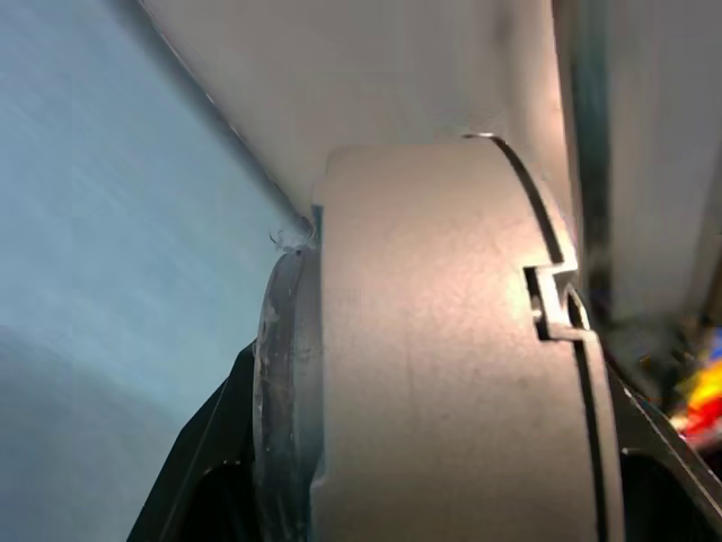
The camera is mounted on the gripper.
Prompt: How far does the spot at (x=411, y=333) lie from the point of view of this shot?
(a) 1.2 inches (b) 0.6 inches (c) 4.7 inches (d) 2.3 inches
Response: (d)

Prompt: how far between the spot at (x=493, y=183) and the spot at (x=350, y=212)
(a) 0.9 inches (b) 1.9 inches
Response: (a)

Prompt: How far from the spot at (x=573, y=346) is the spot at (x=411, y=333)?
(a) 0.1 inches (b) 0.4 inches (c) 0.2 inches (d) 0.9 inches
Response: (d)

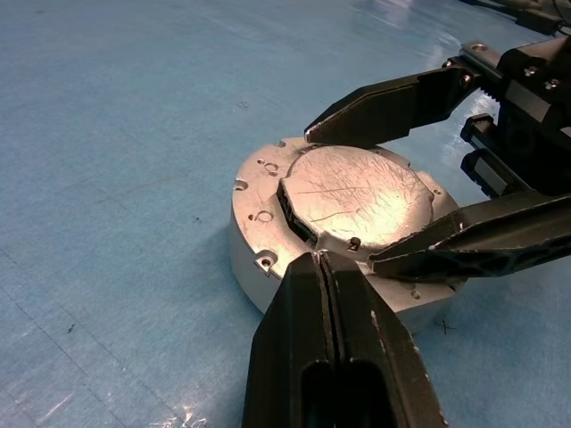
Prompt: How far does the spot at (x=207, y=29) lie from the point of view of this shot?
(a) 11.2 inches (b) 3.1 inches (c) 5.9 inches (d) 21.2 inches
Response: (a)

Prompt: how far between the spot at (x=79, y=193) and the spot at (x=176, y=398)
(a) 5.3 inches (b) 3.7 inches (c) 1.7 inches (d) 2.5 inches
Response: (b)

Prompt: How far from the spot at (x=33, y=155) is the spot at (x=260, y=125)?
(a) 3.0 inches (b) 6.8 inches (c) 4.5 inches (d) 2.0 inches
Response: (c)

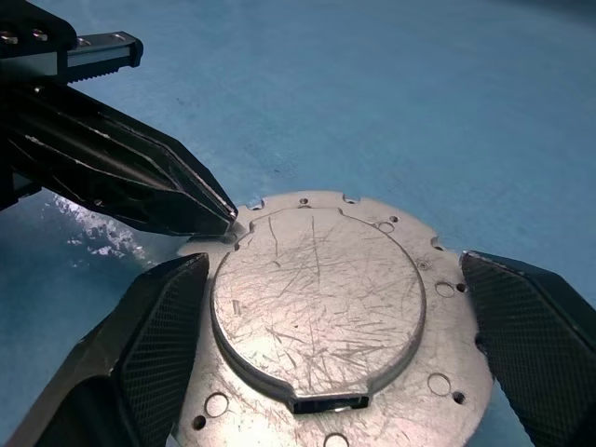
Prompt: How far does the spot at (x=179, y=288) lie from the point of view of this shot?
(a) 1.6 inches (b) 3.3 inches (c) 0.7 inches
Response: (b)

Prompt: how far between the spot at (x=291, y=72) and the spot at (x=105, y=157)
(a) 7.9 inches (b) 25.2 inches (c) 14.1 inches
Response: (a)

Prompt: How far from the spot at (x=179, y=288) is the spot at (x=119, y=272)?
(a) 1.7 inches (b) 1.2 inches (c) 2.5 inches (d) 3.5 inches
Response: (d)

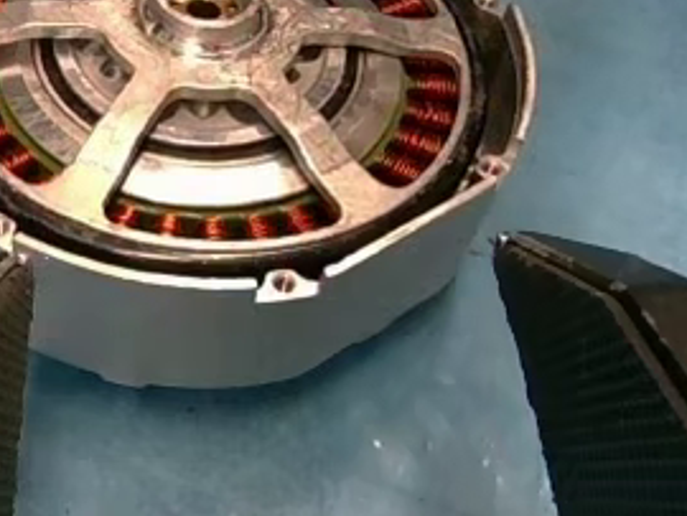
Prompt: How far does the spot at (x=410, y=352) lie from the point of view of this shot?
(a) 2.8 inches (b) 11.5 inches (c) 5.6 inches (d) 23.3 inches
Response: (c)

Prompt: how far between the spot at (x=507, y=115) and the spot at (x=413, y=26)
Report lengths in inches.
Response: 0.7 inches

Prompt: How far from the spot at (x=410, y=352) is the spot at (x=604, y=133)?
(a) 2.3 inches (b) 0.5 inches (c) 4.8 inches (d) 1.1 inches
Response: (a)

